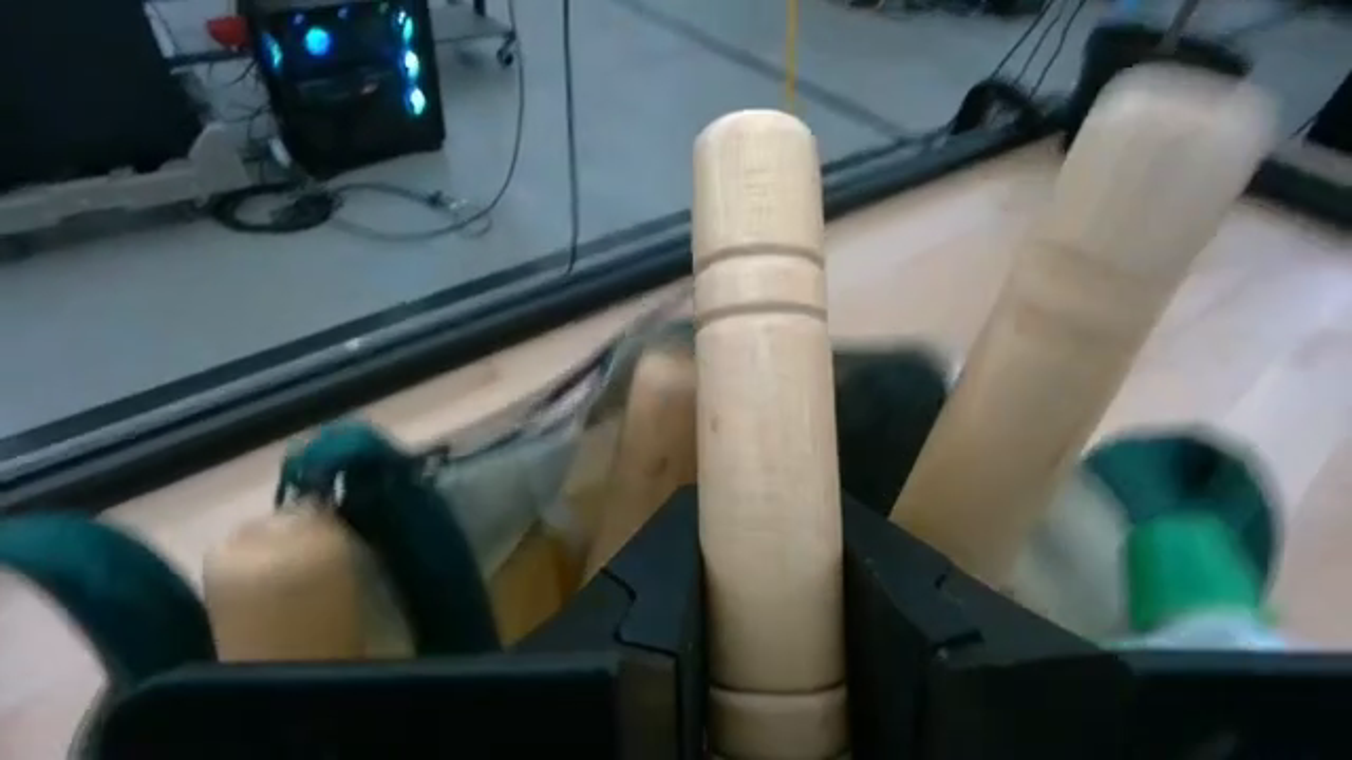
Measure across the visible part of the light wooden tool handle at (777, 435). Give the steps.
Real size ≈ 1.7 cm
Edge pixels: (695, 440), (835, 432)
Size in pixels = √((835 − 695)² + (440 − 432)²) = 140 px
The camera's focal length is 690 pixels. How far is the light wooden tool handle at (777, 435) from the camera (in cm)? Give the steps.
Depth = focal length × real size ÷ size in pixels = 690 × 1.7 ÷ 140 = 8.4 cm
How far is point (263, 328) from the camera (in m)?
1.634
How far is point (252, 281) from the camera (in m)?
1.759
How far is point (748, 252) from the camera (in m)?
0.085
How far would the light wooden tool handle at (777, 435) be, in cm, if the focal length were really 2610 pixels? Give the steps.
Depth = focal length × real size ÷ size in pixels = 2610 × 1.7 ÷ 140 = 31.7 cm
